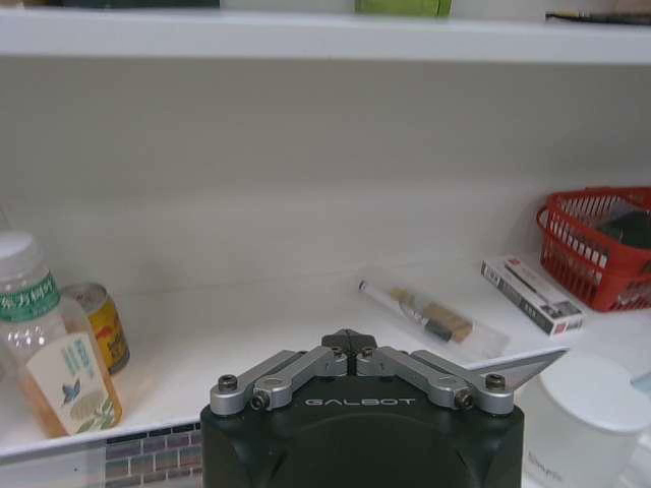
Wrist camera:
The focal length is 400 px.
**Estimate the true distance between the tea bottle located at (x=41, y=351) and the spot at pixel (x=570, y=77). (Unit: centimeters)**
65.2 cm

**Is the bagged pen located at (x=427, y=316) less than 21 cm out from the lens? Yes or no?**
no

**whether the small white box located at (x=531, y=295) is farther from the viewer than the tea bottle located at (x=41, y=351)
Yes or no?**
yes

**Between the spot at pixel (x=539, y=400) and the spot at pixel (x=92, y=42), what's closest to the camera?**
the spot at pixel (x=92, y=42)

